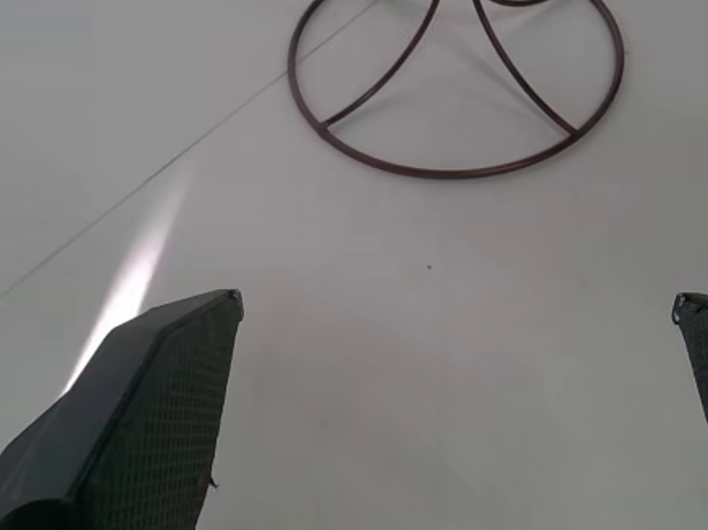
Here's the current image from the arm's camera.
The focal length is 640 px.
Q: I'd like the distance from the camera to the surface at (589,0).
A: 0.294 m
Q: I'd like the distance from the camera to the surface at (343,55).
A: 0.299 m
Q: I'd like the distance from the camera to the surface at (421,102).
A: 0.277 m
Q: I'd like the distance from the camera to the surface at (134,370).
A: 0.071 m
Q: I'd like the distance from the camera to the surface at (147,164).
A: 0.287 m
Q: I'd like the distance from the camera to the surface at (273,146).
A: 0.280 m
